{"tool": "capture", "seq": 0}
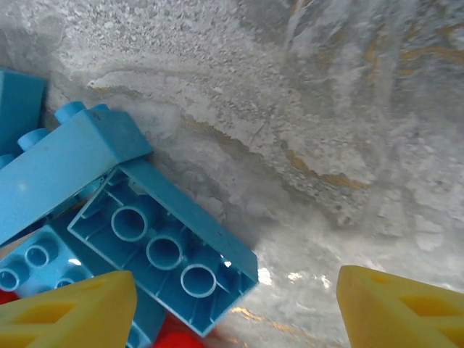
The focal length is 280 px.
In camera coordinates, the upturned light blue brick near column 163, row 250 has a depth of 11 centimetres.
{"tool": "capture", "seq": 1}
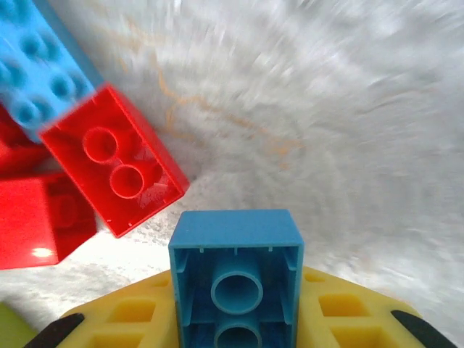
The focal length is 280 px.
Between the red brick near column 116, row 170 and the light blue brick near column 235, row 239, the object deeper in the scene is the red brick.
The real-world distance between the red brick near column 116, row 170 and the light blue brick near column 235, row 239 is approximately 6 centimetres.
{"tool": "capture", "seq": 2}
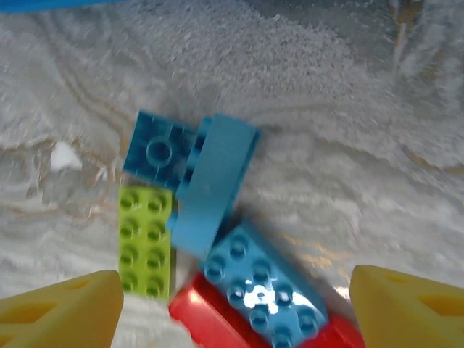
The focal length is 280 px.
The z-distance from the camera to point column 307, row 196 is 15 centimetres.
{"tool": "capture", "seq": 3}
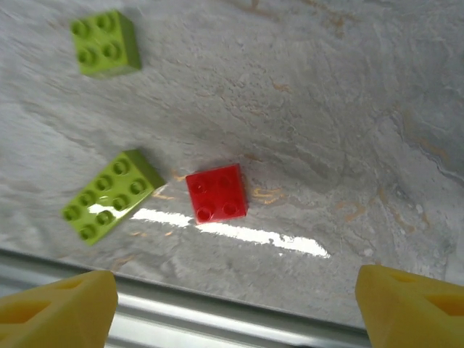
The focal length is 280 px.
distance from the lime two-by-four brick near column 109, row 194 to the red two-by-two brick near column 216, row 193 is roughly 7 centimetres
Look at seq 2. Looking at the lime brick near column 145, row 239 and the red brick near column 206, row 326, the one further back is the lime brick.
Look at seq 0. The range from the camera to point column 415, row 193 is 11 centimetres.
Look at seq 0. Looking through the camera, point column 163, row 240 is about 11 centimetres away.
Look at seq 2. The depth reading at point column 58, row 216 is 18 centimetres.
